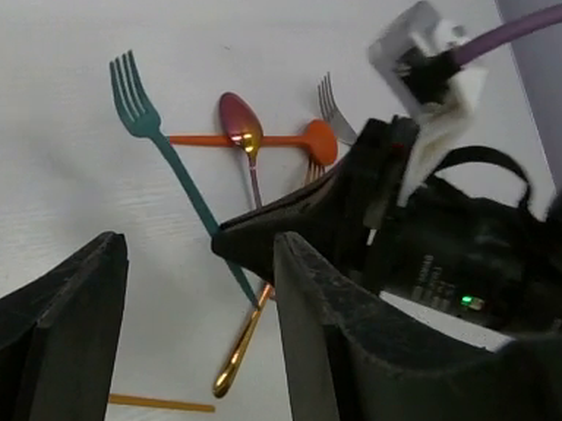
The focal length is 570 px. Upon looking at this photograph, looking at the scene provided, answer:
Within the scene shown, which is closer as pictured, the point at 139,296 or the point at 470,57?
the point at 470,57

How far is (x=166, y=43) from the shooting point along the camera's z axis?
1.369 feet

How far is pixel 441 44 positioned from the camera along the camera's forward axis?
0.223 metres

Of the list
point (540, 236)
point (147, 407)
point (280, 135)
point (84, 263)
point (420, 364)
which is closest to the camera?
point (420, 364)

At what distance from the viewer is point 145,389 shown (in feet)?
1.179

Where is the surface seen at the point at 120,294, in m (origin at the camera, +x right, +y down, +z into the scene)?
(-0.041, 0.021, 0.143)

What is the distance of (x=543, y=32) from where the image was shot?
781 mm

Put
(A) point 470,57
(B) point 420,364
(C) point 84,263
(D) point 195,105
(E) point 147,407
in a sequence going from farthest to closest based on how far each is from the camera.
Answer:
(D) point 195,105 > (E) point 147,407 > (A) point 470,57 > (C) point 84,263 > (B) point 420,364

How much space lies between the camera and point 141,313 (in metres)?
0.367

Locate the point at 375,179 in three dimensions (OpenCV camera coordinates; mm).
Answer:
(41, -14, 258)

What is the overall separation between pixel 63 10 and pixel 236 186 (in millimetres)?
176

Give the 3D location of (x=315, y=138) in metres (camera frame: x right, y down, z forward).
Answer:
(0.028, -0.061, 0.483)

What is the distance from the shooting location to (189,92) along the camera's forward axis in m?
0.423

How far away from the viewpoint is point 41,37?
0.356 m

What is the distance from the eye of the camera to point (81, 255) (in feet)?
0.392

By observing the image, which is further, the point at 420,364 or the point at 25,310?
the point at 25,310

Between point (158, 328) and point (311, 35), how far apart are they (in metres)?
0.298

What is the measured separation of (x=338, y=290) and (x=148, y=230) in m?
0.296

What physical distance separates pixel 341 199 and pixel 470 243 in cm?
5.9

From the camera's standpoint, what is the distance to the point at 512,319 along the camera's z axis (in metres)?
0.265

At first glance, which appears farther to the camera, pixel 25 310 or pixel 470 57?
pixel 470 57

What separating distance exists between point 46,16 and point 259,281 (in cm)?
23.9
